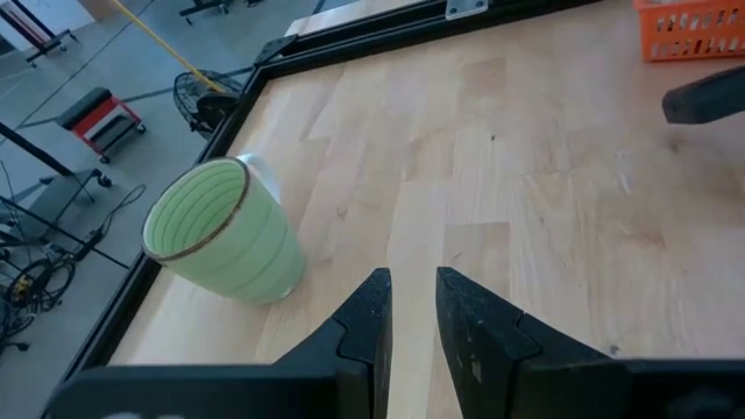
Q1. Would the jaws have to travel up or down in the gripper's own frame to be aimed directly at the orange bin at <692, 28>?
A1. Go up.

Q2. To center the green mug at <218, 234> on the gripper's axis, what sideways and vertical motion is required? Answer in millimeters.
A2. It's 107 mm to the left and 36 mm down.

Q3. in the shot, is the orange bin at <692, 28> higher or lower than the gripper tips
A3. In the shot, the orange bin at <692, 28> appears higher than the gripper tips.

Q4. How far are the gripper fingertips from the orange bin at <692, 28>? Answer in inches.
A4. roughly 13.2 in

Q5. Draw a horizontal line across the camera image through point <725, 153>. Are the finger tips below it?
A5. Yes.

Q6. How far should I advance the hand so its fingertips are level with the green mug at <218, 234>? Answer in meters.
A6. Looks like 0.116 m.

